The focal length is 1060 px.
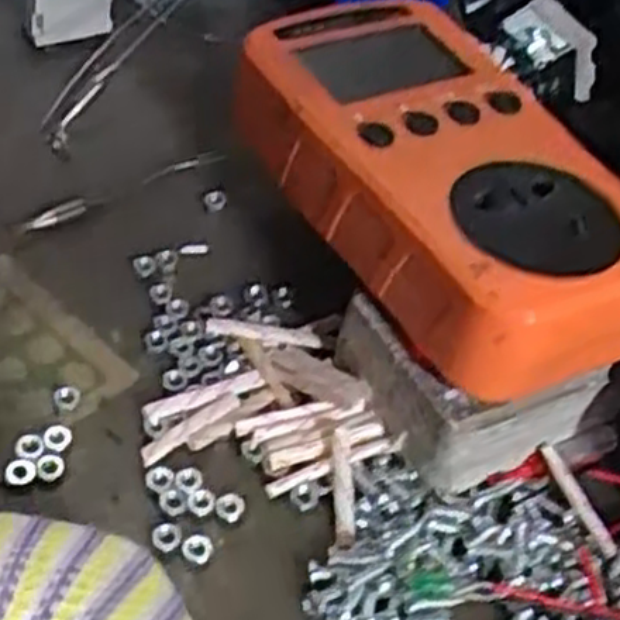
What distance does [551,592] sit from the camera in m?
0.26

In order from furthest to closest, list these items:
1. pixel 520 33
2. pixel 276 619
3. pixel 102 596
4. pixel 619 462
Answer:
pixel 520 33
pixel 619 462
pixel 276 619
pixel 102 596

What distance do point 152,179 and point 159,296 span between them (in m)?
0.05

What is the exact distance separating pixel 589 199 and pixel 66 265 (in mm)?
151

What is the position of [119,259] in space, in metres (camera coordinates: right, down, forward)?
(-0.059, -0.015, 0.322)

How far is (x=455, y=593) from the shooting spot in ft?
0.84

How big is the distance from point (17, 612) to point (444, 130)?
18.4cm

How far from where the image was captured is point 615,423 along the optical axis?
0.29 meters

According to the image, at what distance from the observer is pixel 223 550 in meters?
0.26

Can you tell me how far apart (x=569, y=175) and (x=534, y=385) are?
0.183 ft

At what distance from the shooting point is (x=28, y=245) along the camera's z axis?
0.31m

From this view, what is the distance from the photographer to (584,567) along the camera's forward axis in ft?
0.88

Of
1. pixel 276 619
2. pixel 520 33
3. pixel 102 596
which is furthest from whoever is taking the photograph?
pixel 520 33

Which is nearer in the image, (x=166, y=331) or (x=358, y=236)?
(x=358, y=236)

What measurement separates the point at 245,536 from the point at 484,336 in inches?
3.08

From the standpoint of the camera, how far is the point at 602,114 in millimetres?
377

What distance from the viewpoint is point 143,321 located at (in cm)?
30.3

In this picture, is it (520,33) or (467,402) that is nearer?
(467,402)

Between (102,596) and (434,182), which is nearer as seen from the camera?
(102,596)

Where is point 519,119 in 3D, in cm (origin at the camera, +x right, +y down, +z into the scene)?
(5.5, -5.1, 28.3)

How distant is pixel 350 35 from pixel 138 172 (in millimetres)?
88

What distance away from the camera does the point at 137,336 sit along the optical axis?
0.30 metres

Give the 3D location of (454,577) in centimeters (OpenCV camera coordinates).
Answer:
(3.5, 6.5, 26.0)
